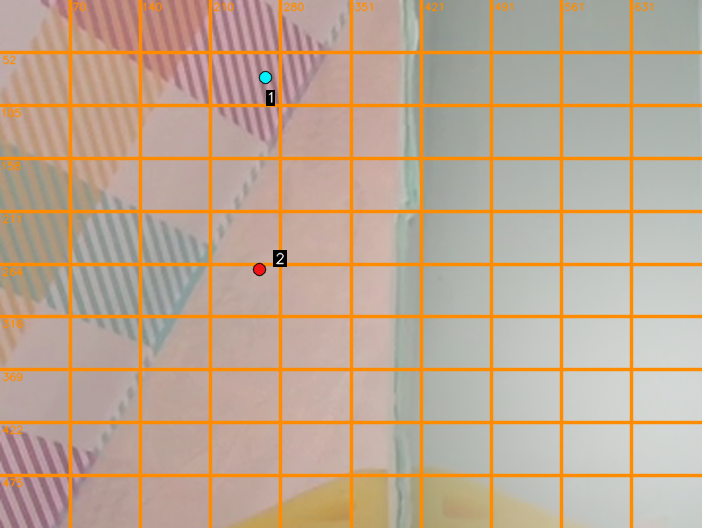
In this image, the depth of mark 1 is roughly 57.2 centimetres.
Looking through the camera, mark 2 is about 49.8 centimetres away.
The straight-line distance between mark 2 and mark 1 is 16.0 centimetres.
